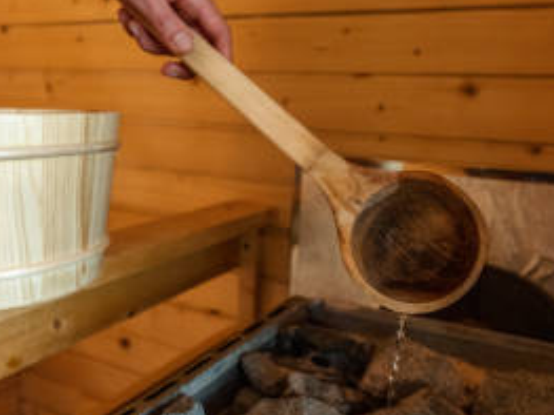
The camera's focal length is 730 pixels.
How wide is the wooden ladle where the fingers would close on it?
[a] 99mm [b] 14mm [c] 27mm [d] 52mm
[a] 99mm
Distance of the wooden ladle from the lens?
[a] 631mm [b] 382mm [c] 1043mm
[a] 631mm
